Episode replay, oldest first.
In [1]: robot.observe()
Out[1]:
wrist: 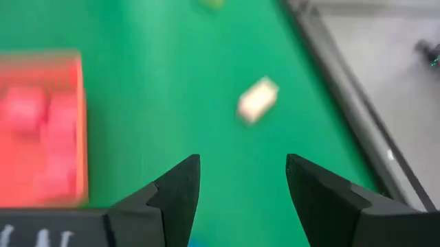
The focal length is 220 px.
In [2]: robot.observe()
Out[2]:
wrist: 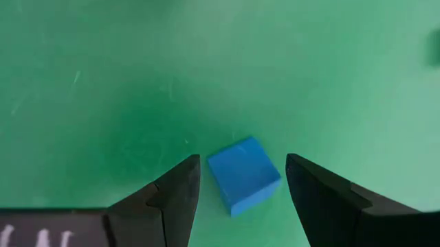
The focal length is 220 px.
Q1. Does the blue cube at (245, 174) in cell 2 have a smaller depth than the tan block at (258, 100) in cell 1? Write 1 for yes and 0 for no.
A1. 1

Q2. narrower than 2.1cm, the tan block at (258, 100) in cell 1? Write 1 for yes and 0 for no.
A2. 0

